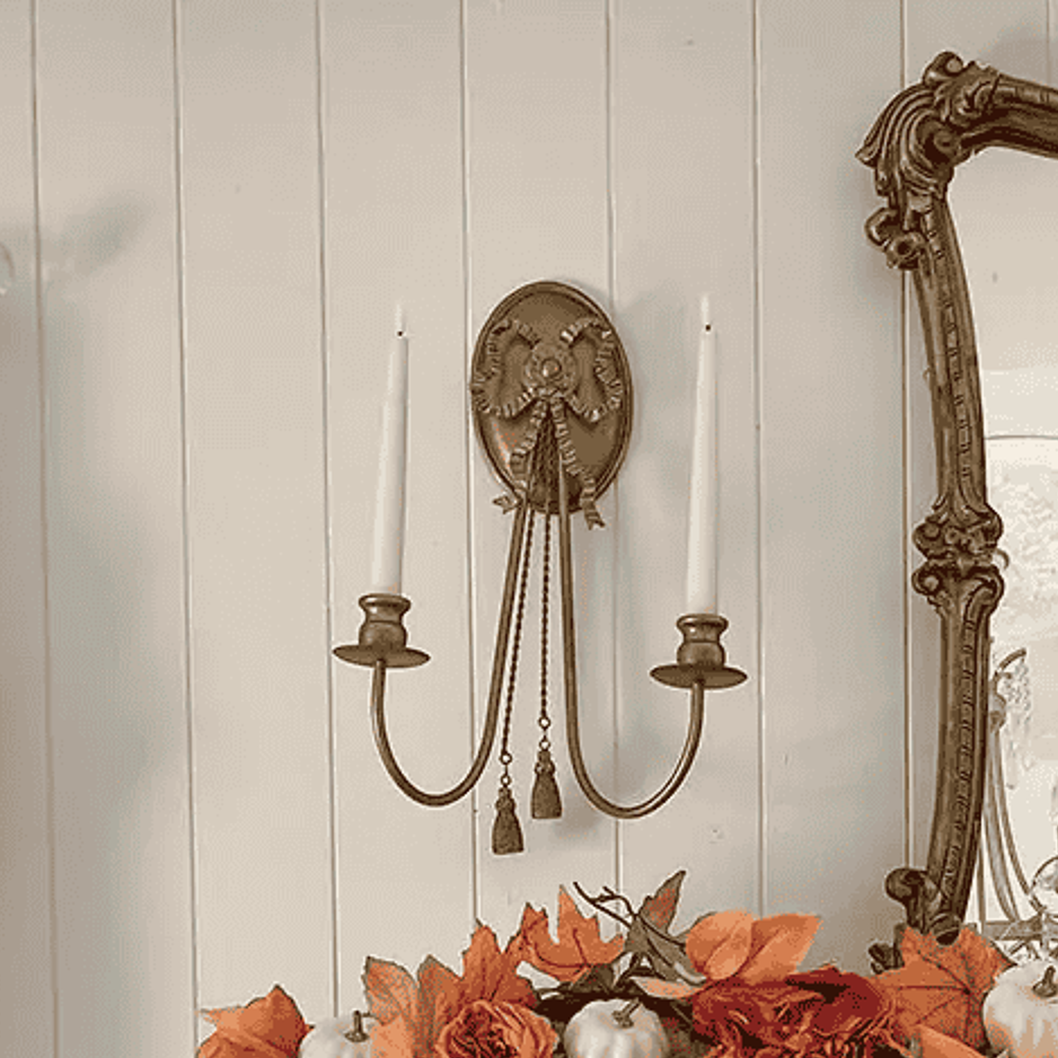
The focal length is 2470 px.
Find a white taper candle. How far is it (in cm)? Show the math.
Position in the image: (704, 479)
Edge pixels: (700, 612), (707, 296)
Size in the image = sqrt((707 - 700)^2 + (612 - 296)^2) = 316 px
True size ≈ 24.3 cm
Distance = focal length * true size / size in the image = 2470 * 24.3 / 316 = 189.9 cm
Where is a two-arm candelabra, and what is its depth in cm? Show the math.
Position in the image: (547, 481)
Edge pixels: (519, 847), (560, 287)
Size in the image = sqrt((560 - 519)^2 + (847 - 287)^2) = 561 px
True size ≈ 46.8 cm
Distance = focal length * true size / size in the image = 2470 * 46.8 / 561 = 206.1 cm
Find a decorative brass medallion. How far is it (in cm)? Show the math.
Position in the image: (556, 389)
Edge pixels: (535, 283), (589, 524)
Size in the image = sqrt((589 - 535)^2 + (524 - 283)^2) = 247 px
True size ≈ 20.7 cm
Distance = focal length * true size / size in the image = 2470 * 20.7 / 247 = 207.0 cm
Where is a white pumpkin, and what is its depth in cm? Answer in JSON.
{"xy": [1041, 1014], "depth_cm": 173.6}
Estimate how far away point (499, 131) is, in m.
2.087
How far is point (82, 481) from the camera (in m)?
2.118
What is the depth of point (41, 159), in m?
2.125
